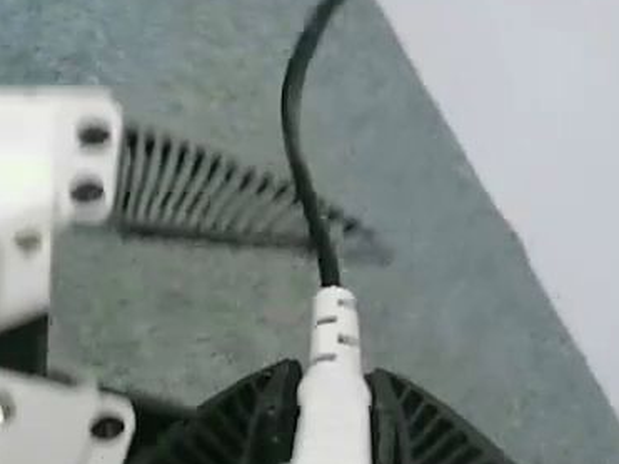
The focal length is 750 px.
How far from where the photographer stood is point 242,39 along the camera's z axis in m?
0.56

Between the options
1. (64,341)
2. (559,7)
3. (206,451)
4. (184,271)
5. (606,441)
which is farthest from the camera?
(559,7)

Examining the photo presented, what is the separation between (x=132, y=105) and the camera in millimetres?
479

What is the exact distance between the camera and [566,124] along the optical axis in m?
0.57

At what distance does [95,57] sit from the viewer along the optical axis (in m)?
0.49

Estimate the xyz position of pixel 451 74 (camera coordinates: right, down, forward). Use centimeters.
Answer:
(12.6, -14.0, 66.3)

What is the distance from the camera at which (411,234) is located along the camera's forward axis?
540 millimetres

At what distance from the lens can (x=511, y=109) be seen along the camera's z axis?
61.5cm

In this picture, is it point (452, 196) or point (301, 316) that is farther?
point (452, 196)

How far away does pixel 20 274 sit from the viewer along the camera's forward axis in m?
0.15

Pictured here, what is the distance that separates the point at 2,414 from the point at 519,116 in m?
0.53

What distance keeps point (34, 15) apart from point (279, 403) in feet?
1.43

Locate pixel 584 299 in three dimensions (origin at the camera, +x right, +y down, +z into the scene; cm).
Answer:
(21.5, 5.3, 57.2)

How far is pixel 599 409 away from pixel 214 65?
0.36 meters

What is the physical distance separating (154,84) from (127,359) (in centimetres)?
19.4

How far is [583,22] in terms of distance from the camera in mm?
552

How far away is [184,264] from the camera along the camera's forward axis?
43.0 centimetres

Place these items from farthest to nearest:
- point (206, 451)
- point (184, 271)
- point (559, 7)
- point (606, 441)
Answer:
1. point (559, 7)
2. point (606, 441)
3. point (184, 271)
4. point (206, 451)

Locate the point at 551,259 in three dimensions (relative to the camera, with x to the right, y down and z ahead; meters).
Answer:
(0.196, 0.022, 0.594)

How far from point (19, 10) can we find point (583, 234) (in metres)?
0.42

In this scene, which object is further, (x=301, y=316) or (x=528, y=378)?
(x=528, y=378)

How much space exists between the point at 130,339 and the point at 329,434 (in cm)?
29.0

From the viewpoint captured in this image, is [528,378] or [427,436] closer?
[427,436]
